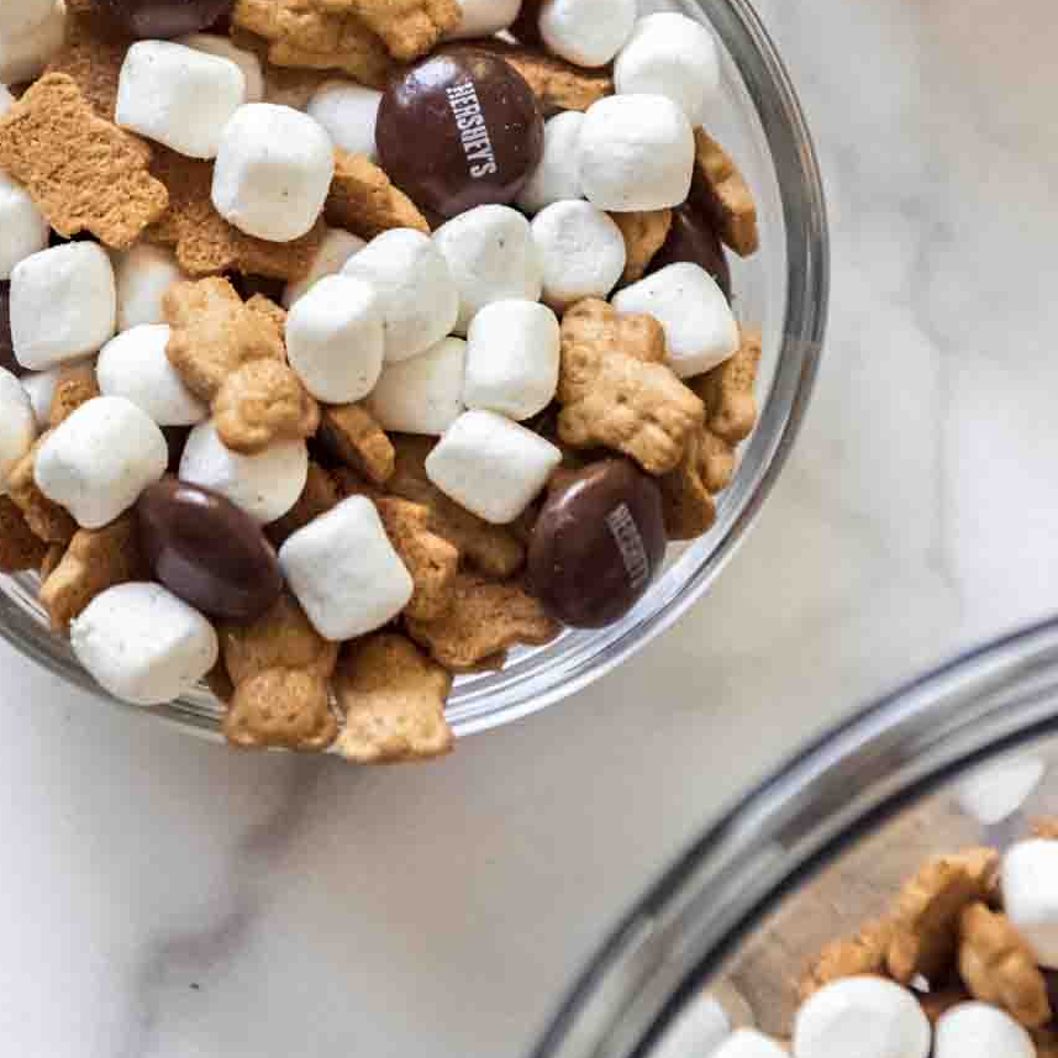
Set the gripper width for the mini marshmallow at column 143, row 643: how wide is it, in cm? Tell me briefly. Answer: I'd say 1.3 centimeters.
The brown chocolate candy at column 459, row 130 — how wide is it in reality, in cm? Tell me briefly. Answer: Just about 1.9 centimeters.
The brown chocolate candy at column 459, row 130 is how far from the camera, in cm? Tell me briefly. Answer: Roughly 38.6 centimeters from the viewpoint.
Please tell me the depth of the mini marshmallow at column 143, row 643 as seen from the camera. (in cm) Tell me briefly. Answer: 37.9 centimeters, roughly.
